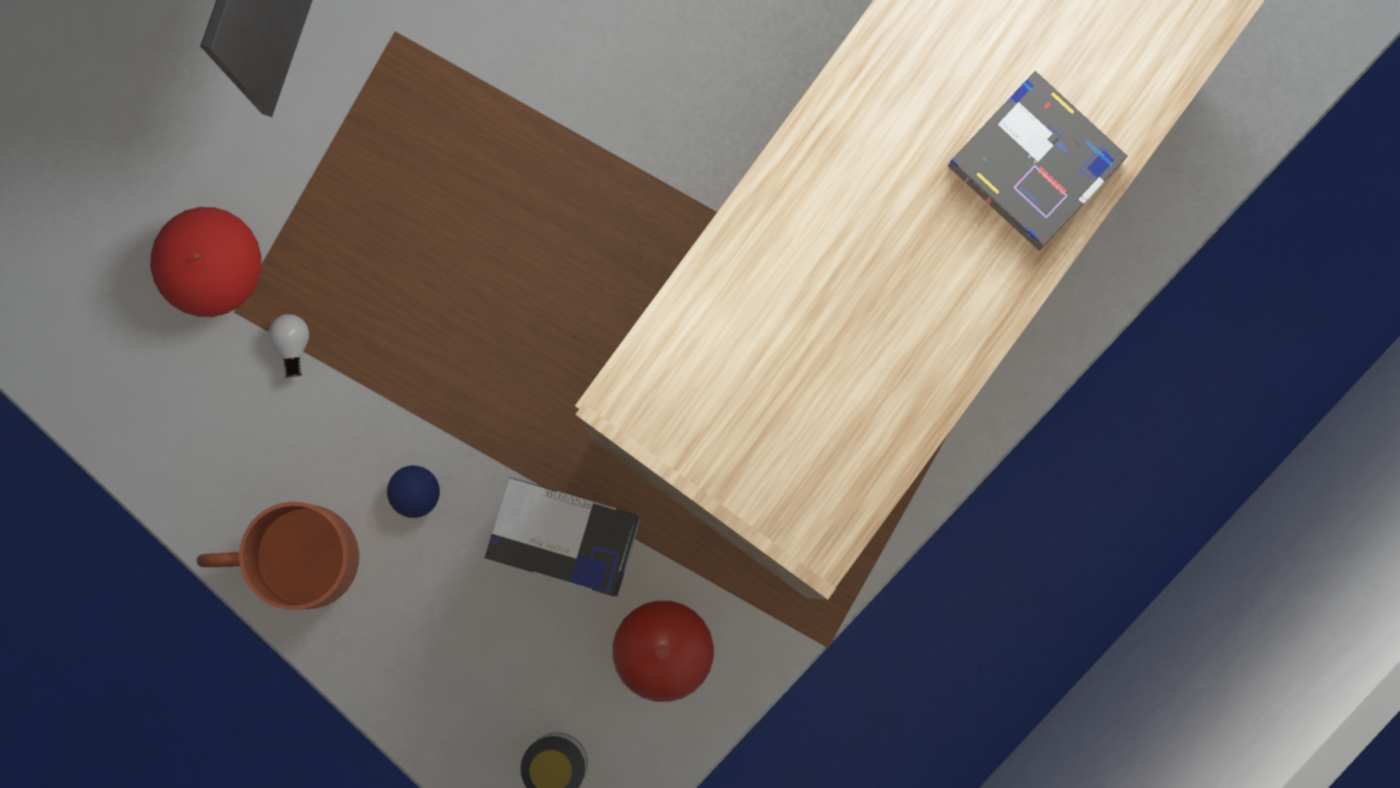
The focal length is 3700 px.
does the camera sit more than 6 ft from the spot at column 651, row 603
Reply YES or NO.
Answer:
YES
Say the depth of the spot at column 792, row 382.
Answer:
Roughly 7.7 ft.
quick q: the spot at column 992, row 387 under 3.7 ft from the cam? Reply YES or NO.
Answer:
NO
is the ball located at column 413, row 491 further away than 4 ft from cam
Reply YES or NO.
Answer:
YES
Judging by depth only, is the bottle located at column 554, row 762 nearer to the viewer than the spot at column 359, row 740? Reply YES or NO.
Answer:
YES
Which of the spot at column 1127, row 259 or the spot at column 1146, row 97 is the shorter distance from the camera?
Answer:
the spot at column 1146, row 97
Work out how far the box located at column 562, row 537 is from the camera's viewpoint.
Answer:
About 8.6 ft.
